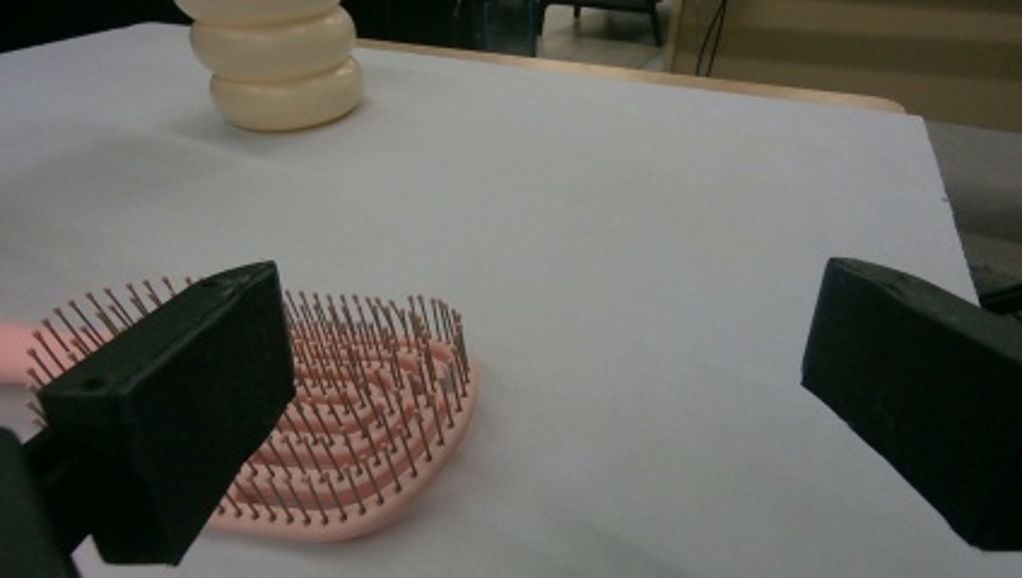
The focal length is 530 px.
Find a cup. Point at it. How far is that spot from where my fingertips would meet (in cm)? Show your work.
Where the fingertips would meet: at (551, 319), depth ≈ 11.2 cm
Cup: at (278, 61), depth ≈ 31.8 cm
Ahead = object depth - fingertip depth = 31.8 - 11.2 = 20.6 cm
Right of the fingertips ≈ -15.1 cm
Down from the fingertips ≈ -14.6 cm
Distance = √(ahead² + right² + down²) = √(20.6² + (-15.1)² + (-14.6)²) = 29.4 cm
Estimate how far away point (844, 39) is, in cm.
123.0
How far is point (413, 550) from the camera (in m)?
0.129
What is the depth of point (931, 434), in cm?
6.9
